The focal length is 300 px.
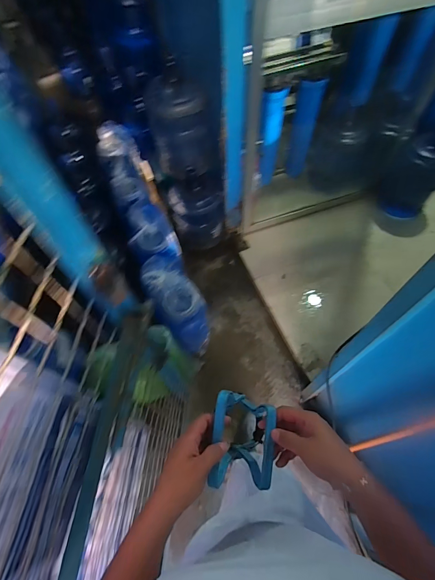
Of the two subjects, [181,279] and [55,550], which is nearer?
[55,550]

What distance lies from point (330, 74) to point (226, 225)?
2.848 ft

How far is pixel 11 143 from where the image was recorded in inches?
10.88

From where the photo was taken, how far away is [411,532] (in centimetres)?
34.0

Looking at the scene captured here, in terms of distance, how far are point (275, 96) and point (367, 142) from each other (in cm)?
66.2

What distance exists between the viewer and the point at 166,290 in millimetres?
1155

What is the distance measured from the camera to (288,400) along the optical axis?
4.519 feet

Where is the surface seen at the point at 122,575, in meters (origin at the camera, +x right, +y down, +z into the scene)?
(-0.099, 0.300, 0.320)

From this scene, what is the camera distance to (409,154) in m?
1.583

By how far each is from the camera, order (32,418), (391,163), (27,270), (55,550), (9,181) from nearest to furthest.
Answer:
(9,181)
(27,270)
(32,418)
(55,550)
(391,163)

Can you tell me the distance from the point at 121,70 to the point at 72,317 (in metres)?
1.962

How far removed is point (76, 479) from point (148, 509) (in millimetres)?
184

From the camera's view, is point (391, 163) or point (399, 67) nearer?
point (399, 67)

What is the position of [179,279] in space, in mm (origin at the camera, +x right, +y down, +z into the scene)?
(-149, -41, 1194)

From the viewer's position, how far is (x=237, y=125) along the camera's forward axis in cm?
118.7

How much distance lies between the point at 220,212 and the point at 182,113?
497 mm

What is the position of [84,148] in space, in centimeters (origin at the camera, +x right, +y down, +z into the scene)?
(-81.4, -86.5, 186.9)

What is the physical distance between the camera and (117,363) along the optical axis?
0.553 metres

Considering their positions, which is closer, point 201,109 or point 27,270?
point 27,270

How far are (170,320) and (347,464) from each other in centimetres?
83.0

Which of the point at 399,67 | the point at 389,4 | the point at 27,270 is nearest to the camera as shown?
the point at 27,270

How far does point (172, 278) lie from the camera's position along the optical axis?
1.184 metres

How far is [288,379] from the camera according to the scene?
1.413 m
